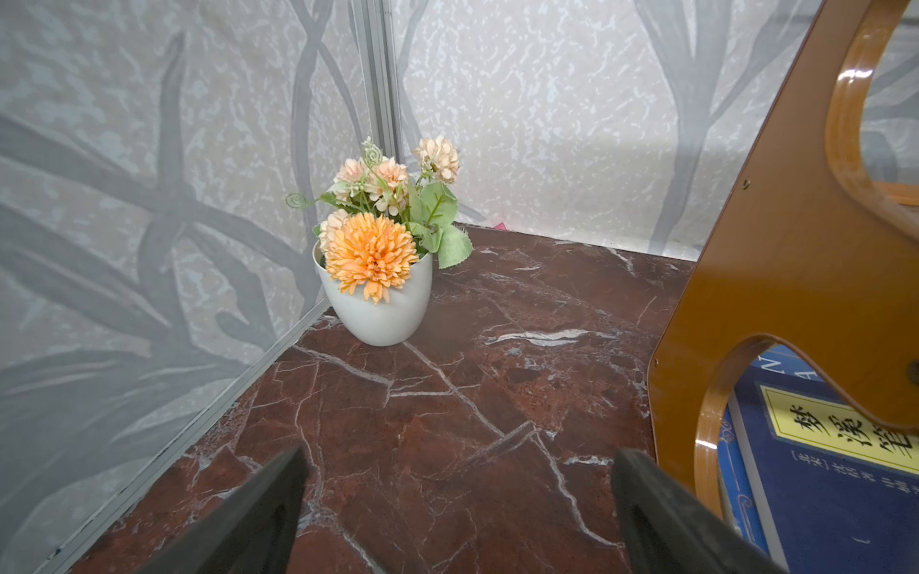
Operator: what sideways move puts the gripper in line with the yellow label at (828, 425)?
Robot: right by 204 mm
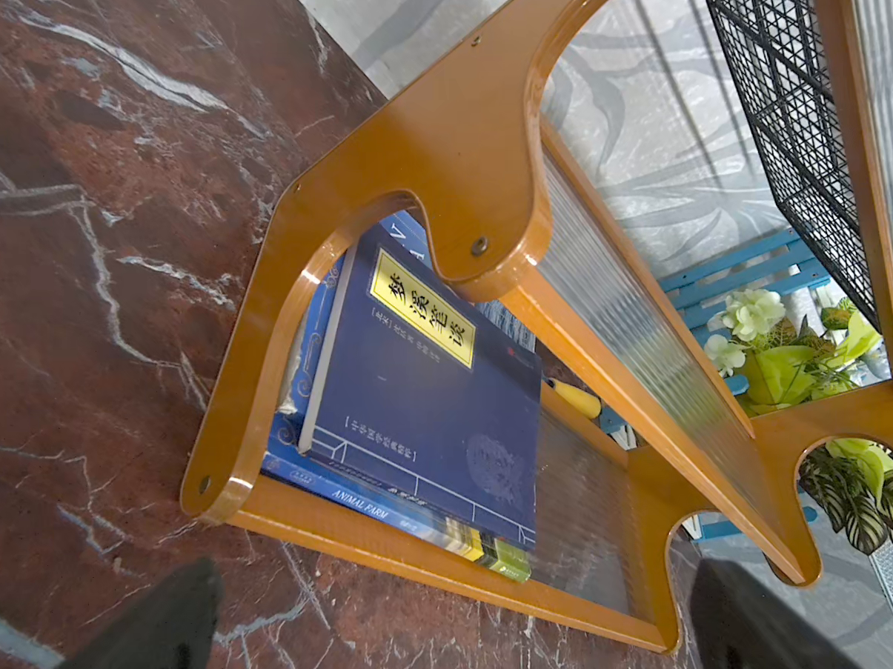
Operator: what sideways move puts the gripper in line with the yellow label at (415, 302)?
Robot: left by 23 mm
